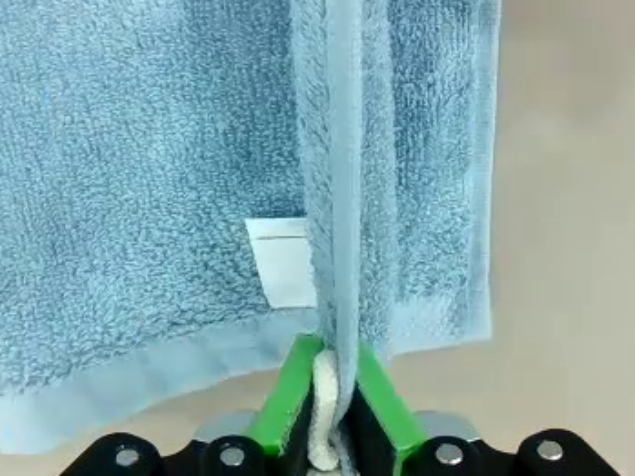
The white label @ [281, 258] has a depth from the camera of 17.9 centimeters.
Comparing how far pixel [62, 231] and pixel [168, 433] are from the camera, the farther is pixel [168, 433].
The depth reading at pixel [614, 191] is 18.4 centimeters.
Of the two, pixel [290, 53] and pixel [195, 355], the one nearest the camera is pixel [290, 53].
